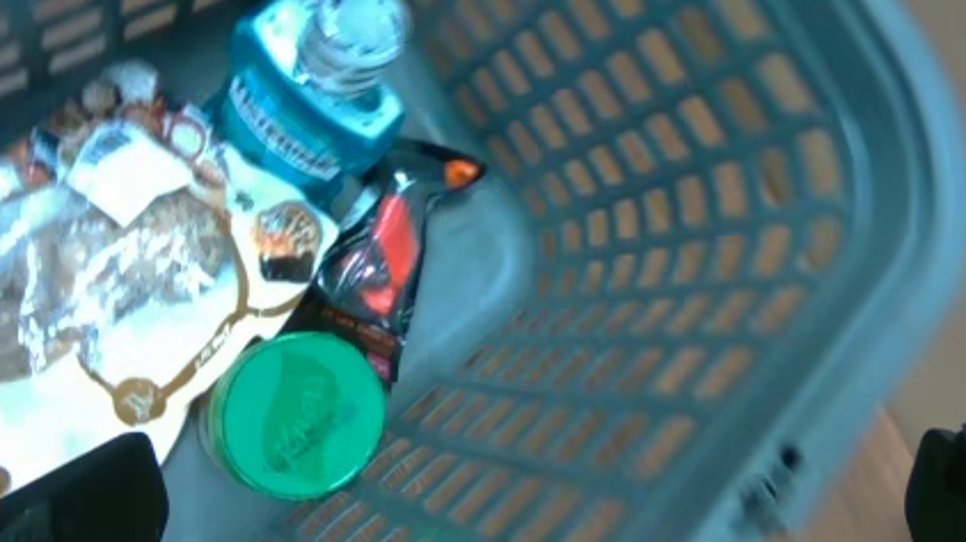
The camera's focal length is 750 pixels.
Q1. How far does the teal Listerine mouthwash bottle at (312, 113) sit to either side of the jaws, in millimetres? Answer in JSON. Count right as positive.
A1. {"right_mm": -89}

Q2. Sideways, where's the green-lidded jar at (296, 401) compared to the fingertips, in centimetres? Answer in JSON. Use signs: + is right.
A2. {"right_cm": -9.7}

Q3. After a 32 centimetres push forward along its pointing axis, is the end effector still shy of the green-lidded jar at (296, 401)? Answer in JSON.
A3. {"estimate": false}

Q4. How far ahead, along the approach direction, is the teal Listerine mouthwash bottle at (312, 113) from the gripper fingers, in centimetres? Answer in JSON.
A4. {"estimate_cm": 21.0}

